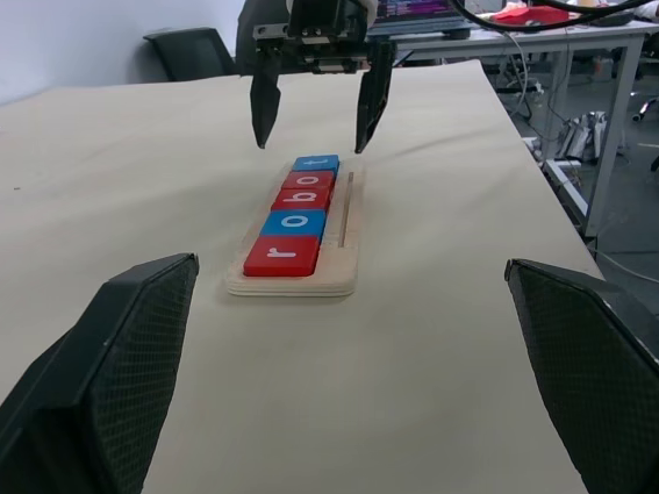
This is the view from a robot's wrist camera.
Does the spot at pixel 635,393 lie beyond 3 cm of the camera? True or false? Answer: true
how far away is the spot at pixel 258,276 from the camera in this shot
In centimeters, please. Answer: 23.6 cm
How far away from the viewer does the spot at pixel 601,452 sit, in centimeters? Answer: 7.0 cm
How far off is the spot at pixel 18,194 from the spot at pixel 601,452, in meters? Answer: 0.456 m
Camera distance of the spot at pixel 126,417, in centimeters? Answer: 6.6 cm
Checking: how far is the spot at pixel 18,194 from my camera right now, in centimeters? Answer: 39.1 cm
